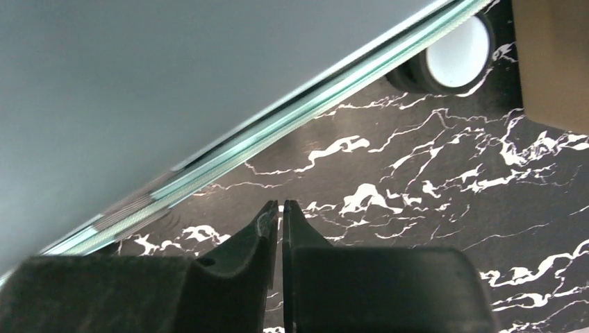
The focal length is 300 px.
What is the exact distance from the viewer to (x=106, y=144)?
0.791 feet

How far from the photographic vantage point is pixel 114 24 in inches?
8.43

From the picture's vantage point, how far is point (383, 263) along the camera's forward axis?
3.3 centimetres

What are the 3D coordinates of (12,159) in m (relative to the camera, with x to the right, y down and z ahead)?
(-0.227, -0.008, 0.240)

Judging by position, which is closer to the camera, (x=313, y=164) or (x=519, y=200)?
(x=313, y=164)

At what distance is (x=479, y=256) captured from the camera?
303mm

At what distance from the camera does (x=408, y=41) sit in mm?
210

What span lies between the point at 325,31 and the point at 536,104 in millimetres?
168

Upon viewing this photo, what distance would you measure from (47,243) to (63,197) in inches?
1.88

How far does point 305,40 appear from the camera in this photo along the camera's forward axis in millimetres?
221

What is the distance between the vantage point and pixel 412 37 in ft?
0.69

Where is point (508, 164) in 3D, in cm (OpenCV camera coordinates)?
(19.5, -0.4, 27.3)

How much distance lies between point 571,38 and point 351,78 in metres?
0.13

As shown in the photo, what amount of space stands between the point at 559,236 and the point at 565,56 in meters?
0.21

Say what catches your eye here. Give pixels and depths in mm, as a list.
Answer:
- luggage [174,83]: 229 mm
- toolbox [556,62]: 194 mm
- wheel [454,58]: 215 mm

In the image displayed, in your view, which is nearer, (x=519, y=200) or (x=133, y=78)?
(x=133, y=78)

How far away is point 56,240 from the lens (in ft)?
0.85

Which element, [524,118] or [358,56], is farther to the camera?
[524,118]
